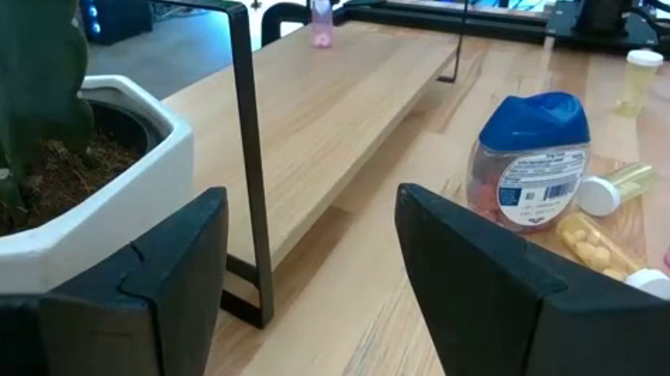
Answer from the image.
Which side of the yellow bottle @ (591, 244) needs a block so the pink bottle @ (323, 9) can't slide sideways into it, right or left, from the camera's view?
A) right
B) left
B
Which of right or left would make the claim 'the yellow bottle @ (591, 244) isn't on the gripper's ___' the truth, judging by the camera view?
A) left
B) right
A
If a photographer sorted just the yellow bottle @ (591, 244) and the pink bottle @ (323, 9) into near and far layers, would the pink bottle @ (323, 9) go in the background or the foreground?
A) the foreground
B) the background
B
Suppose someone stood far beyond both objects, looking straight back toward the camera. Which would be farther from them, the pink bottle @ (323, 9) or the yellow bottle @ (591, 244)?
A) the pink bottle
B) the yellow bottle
B
